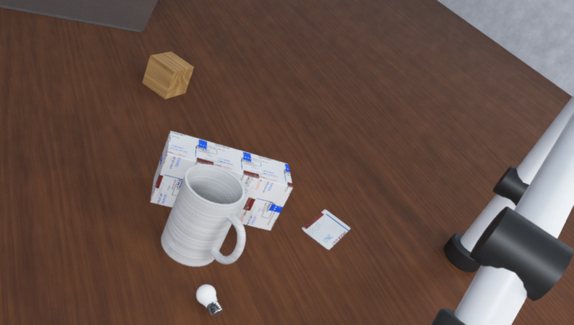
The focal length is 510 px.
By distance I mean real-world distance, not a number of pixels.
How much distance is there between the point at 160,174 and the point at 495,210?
54.0 centimetres

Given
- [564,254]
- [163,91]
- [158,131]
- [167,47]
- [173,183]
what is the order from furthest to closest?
[167,47], [163,91], [158,131], [173,183], [564,254]

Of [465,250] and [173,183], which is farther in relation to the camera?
[465,250]

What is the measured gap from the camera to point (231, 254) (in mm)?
624

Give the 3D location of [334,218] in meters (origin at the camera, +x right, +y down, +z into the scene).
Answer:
(0.080, 0.094, 0.862)

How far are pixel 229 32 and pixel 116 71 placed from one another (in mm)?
462

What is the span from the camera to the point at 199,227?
614 mm

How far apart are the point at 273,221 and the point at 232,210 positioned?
0.153m

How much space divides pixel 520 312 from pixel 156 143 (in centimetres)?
66.6

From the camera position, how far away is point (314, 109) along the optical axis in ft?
3.883

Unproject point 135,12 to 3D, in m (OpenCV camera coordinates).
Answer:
(-0.319, -0.315, 1.080)

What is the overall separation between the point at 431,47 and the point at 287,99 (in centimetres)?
121.7

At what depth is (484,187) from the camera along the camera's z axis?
1.221 metres

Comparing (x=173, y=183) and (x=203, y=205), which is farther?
(x=173, y=183)

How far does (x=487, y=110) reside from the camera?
5.756 ft

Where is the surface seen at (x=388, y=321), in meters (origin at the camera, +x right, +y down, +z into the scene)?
(0.141, 0.221, 0.714)

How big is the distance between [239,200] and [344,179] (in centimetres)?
39.9

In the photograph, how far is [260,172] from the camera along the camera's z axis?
28.43 inches

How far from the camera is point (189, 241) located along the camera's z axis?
0.627m

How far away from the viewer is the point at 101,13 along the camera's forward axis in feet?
3.463

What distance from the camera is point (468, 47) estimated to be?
2.501 meters

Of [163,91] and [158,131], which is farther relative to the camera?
[163,91]

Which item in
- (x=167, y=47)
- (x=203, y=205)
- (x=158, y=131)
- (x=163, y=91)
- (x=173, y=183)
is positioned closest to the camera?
(x=203, y=205)
